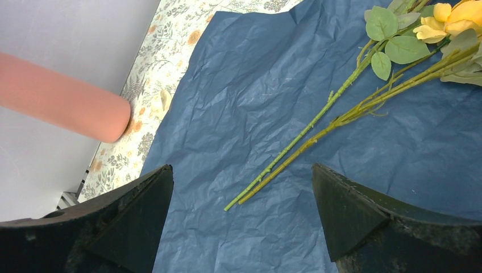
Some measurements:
Distance from the end of the fingers to the yellow rose near (x=452, y=20), please. Say it as you would aloud.
Answer:
twenty-five centimetres
What is the fingertip distance to the blue paper near (x=271, y=61)? Say it as you would aloud.
Answer:
twenty-seven centimetres
